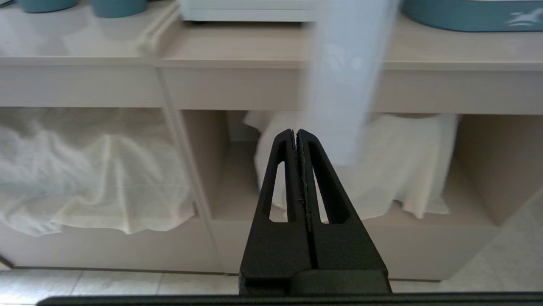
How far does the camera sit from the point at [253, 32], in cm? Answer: 51.5
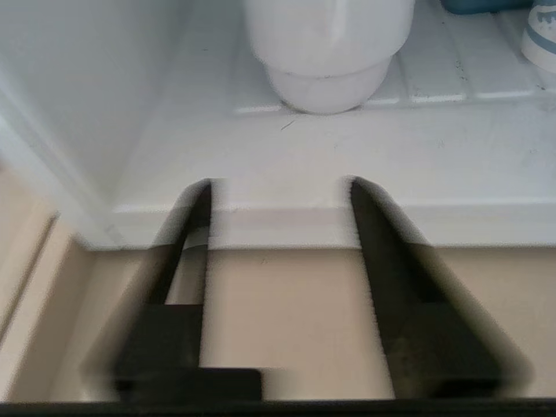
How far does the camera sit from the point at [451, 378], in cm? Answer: 7.0
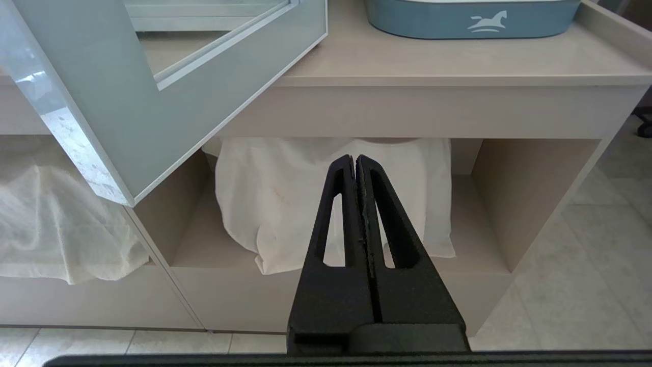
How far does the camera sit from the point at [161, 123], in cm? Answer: 24.8
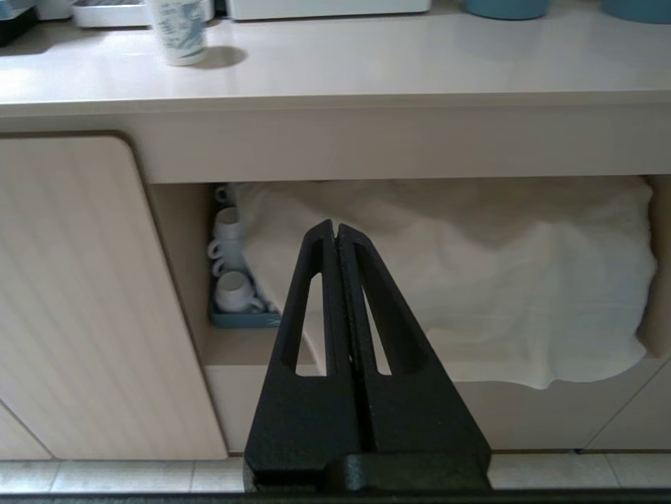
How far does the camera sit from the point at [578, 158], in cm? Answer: 54.0
